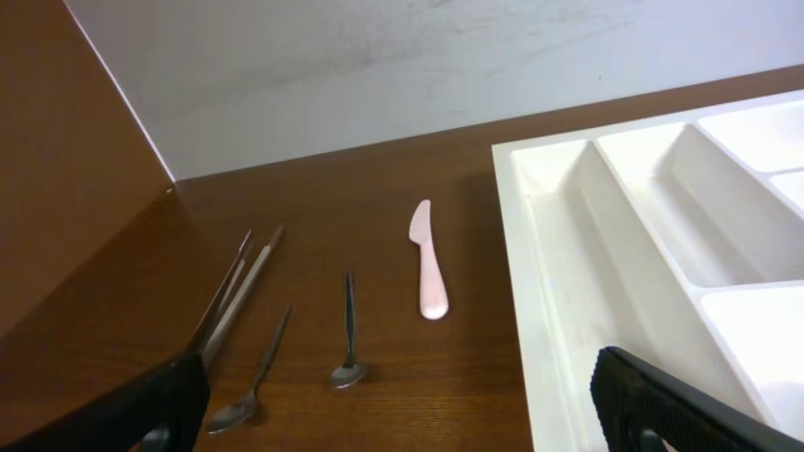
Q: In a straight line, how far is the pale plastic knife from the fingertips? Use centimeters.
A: 22.6 centimeters
